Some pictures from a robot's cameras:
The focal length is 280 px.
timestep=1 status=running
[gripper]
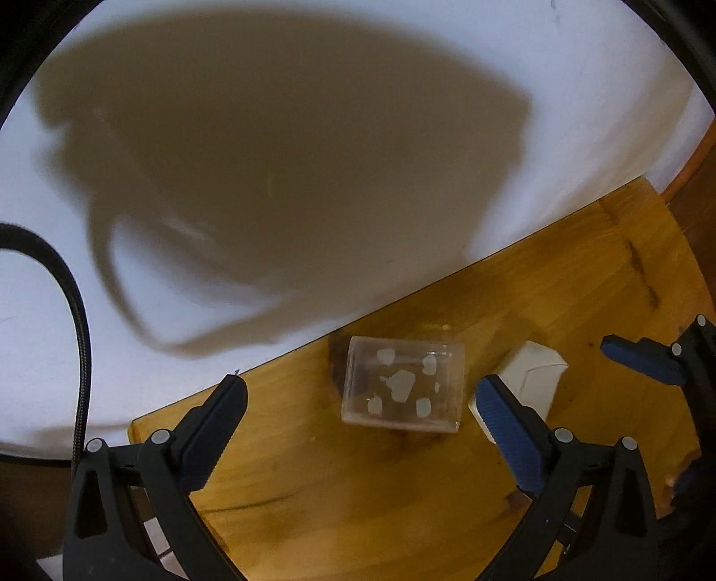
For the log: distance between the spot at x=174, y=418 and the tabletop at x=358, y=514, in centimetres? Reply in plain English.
Approximately 13.3 cm.
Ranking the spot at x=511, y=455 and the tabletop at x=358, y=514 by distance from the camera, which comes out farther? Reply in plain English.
Looks like the tabletop at x=358, y=514.
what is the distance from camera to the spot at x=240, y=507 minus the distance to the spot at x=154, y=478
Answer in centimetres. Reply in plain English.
It's 7.5 cm farther away.
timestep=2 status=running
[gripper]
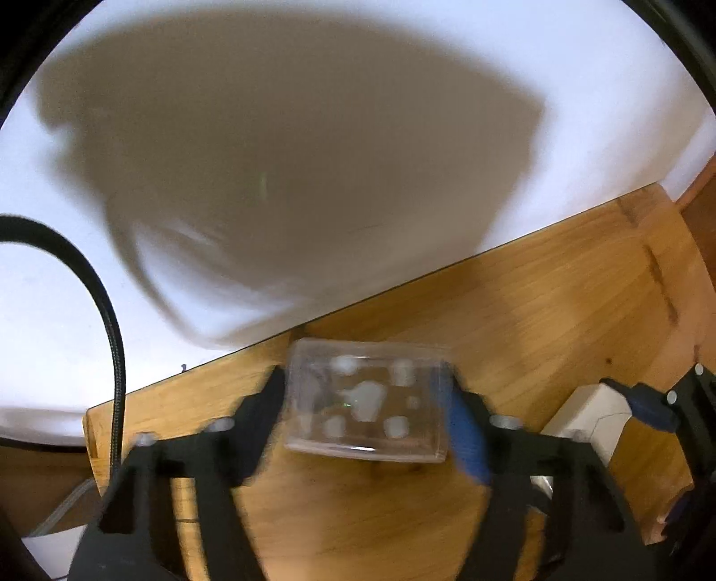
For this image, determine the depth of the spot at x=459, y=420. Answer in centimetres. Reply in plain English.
Estimated at 9.0 cm.
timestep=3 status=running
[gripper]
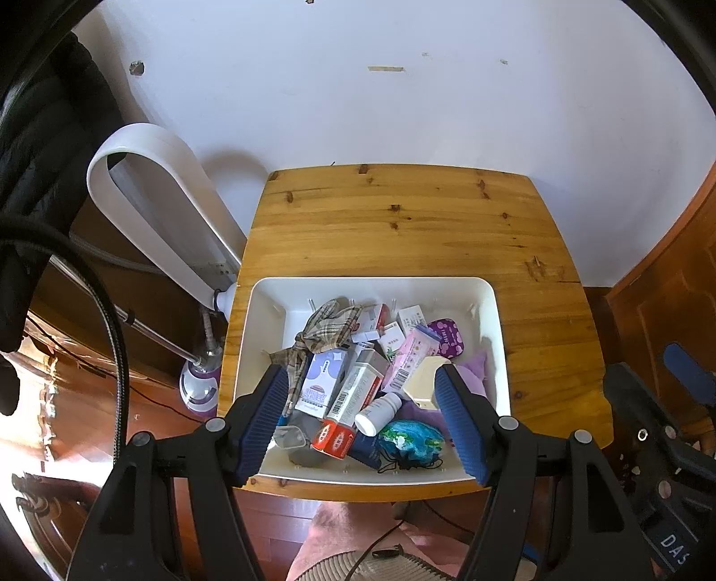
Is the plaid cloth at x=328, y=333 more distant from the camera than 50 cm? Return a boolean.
False
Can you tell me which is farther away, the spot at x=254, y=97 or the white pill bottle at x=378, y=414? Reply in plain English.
The spot at x=254, y=97, by depth.
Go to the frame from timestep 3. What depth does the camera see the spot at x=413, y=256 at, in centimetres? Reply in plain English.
The depth is 44.4 cm.
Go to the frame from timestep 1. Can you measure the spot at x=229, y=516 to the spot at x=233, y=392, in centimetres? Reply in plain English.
It comes to 10.4 cm.
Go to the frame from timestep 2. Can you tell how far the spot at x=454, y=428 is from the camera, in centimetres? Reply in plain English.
The depth is 9.3 cm.
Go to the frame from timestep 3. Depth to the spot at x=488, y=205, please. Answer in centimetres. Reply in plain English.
Approximately 50.4 cm.
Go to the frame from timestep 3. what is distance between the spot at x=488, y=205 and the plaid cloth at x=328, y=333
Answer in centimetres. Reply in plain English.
Around 43.0 cm, point to point.
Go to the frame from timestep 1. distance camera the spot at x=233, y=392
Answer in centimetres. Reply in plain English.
Looks like 9.3 cm.
